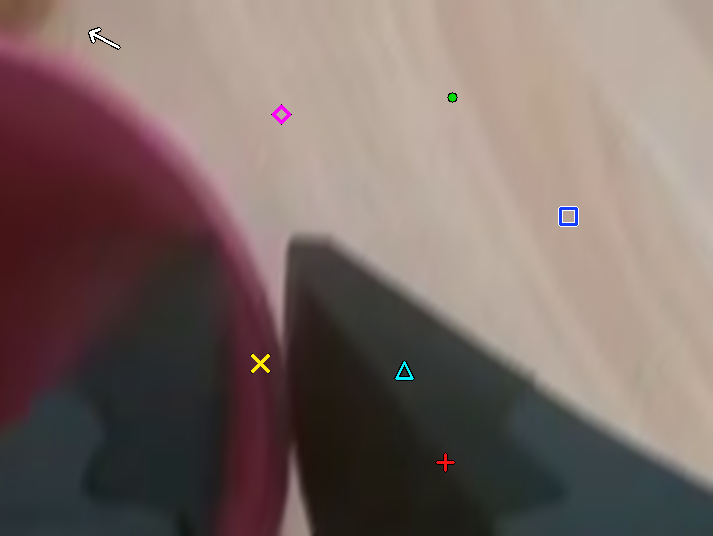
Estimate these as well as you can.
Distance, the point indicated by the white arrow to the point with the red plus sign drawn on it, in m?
About 0.179 meters apart.
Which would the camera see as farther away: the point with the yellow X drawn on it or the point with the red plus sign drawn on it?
The point with the yellow X drawn on it, I'd say.
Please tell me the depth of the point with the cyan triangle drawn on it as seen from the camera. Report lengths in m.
The depth is 0.083 meters.
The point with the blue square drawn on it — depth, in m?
Looks like 0.236 meters.
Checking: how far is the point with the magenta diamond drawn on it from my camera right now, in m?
Roughly 0.230 meters.
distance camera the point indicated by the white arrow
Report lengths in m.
It's roughly 0.228 meters from the lens.
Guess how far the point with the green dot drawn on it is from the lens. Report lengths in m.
Depth: 0.236 meters.
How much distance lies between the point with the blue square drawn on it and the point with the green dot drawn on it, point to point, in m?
The distance is about 0.033 meters.
